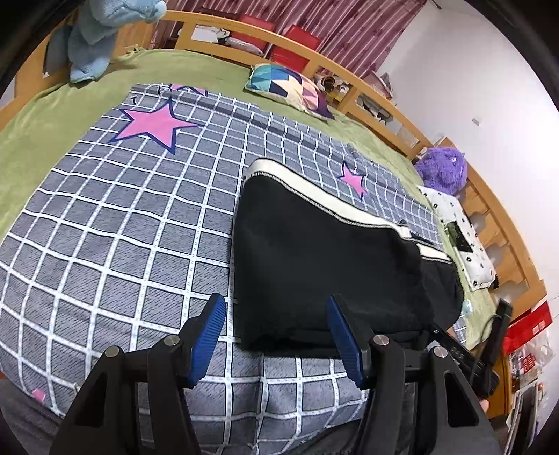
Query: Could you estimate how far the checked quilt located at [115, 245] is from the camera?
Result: Roughly 17.4 cm.
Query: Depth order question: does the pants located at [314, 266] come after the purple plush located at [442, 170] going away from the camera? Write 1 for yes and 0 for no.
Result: 0
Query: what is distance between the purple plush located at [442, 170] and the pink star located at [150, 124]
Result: Roughly 151.0 cm.
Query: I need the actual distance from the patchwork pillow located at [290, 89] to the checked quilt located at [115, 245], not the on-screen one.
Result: Roughly 77.2 cm.
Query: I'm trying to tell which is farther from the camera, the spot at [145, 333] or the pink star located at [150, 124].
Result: The pink star located at [150, 124].
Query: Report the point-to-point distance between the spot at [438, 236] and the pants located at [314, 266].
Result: Roughly 64.9 cm.
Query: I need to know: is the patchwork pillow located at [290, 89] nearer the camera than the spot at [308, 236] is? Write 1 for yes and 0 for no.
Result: 0
